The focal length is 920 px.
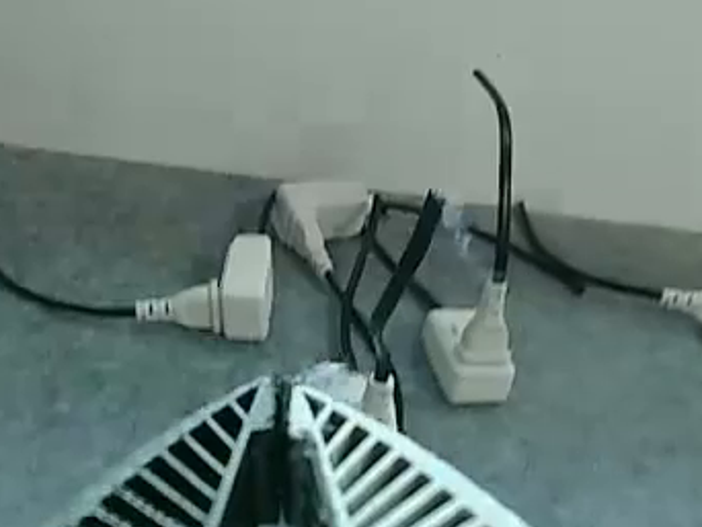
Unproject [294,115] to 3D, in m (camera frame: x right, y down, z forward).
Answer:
(-0.033, -0.087, 0.545)

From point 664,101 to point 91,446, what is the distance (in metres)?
0.377

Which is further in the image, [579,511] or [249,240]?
[249,240]

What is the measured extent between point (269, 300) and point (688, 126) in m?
0.283

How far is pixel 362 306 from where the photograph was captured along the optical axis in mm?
452

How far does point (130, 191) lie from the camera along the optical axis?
0.499 meters

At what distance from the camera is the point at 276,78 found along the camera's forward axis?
0.531 metres

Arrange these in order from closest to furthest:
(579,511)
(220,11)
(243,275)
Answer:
(579,511) → (243,275) → (220,11)

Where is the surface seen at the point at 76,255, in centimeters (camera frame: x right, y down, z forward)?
(-13.2, -0.4, 44.4)

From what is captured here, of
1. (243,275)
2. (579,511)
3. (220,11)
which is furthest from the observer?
(220,11)

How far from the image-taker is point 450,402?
398mm

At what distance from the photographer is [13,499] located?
0.320 metres

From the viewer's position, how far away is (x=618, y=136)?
1.816 ft

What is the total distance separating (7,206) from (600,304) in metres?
0.305

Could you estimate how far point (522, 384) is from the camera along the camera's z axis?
414 millimetres

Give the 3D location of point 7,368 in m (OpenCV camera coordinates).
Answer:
(-0.138, 0.042, 0.371)

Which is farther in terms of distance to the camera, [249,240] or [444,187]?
[444,187]

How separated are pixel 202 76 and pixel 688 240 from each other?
0.299 meters

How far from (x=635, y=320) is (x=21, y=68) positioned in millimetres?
363

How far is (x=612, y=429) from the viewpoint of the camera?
40.0 centimetres

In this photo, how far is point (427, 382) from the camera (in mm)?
407

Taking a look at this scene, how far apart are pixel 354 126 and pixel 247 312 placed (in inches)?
7.15

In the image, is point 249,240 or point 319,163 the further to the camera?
point 319,163
